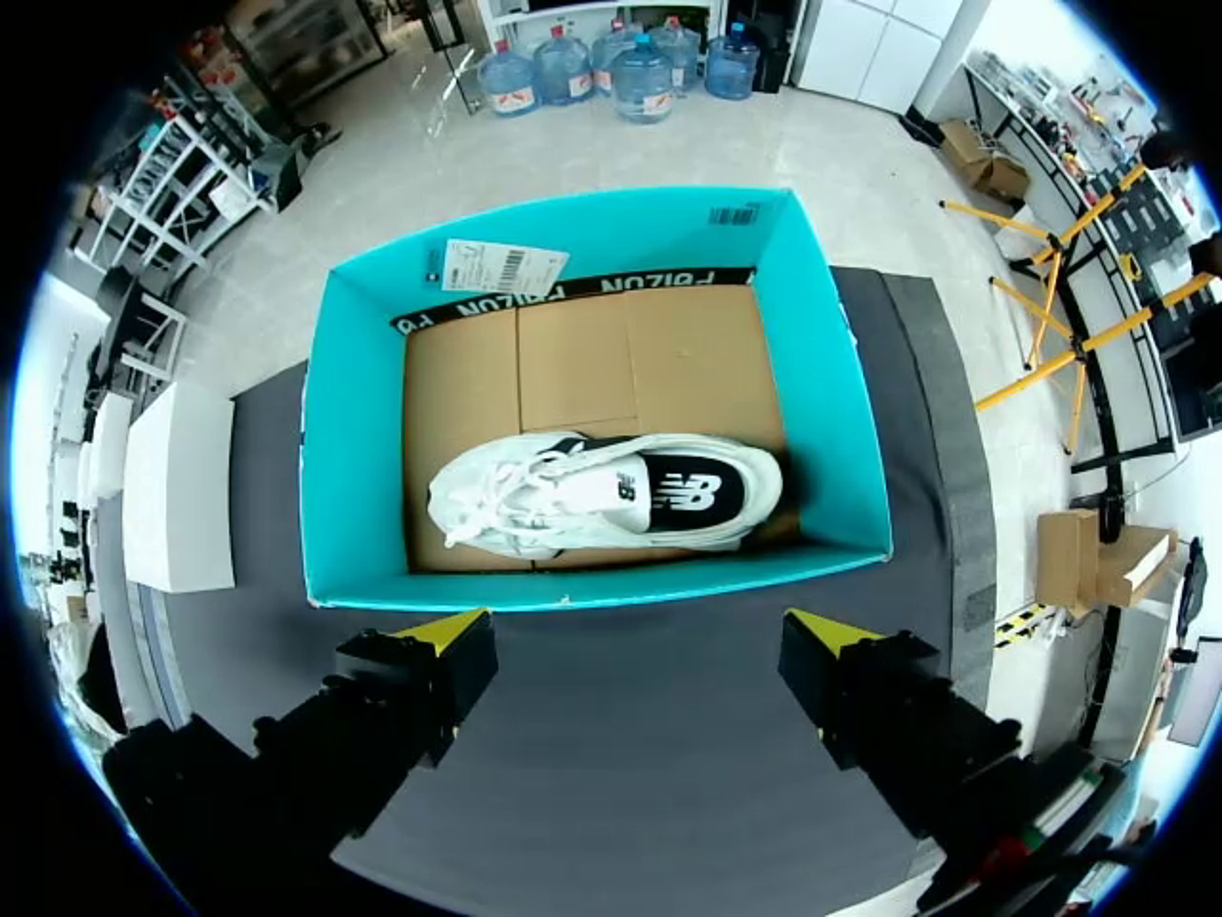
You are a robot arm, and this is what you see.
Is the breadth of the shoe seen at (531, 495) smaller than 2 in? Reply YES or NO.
NO.
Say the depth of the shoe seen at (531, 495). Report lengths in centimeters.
Around 28.8 cm.
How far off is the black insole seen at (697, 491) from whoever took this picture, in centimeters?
Around 31.8 cm.
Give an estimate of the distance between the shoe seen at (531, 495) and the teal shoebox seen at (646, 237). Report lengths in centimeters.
Around 23.5 cm.
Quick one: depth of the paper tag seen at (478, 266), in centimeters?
Around 30.5 cm.
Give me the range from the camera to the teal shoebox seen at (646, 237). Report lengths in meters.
Around 0.305 m.
